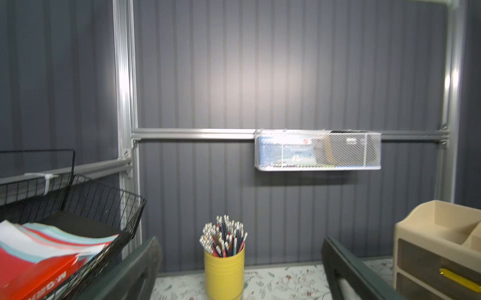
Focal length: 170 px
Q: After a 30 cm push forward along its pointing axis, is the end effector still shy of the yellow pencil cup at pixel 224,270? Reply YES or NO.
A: NO
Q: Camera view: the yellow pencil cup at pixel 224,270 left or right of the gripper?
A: left
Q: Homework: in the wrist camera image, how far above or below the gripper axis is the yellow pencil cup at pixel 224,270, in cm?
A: down 34.9
